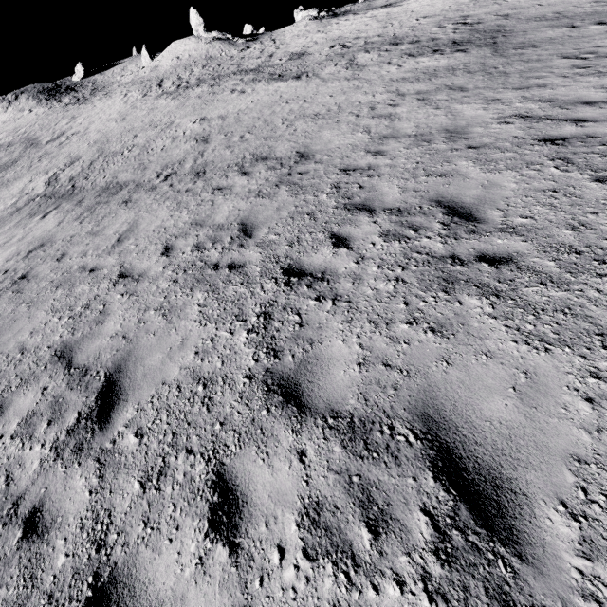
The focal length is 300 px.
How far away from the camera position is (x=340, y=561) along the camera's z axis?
212cm

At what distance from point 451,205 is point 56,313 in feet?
25.7

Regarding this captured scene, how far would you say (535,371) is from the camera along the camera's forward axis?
8.96 feet

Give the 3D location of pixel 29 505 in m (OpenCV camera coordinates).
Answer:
(-2.80, 2.06, 3.10)

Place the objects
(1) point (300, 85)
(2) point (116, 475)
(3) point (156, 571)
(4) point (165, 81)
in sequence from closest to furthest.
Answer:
(3) point (156, 571) < (2) point (116, 475) < (1) point (300, 85) < (4) point (165, 81)

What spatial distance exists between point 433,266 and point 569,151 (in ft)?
13.1

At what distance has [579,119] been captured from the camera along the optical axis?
636 centimetres

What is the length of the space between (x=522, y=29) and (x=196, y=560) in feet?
66.5

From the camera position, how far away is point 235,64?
29391 millimetres

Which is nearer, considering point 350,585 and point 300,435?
point 350,585

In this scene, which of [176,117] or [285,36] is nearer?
[176,117]

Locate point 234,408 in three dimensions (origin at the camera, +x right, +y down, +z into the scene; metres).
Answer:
(-0.75, 1.14, 3.31)

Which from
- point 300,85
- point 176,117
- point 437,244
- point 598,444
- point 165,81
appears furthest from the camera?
point 165,81

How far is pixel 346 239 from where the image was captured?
17.3 ft

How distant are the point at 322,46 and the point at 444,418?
2841 centimetres

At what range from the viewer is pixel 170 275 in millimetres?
6043

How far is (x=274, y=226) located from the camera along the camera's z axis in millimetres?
6379

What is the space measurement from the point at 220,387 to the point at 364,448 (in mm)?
1798

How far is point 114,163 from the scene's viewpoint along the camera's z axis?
16.1m

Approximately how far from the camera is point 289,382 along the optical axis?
11.0ft

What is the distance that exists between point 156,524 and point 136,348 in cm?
261

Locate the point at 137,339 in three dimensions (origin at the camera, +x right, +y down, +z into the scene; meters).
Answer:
(-2.58, 0.55, 4.73)
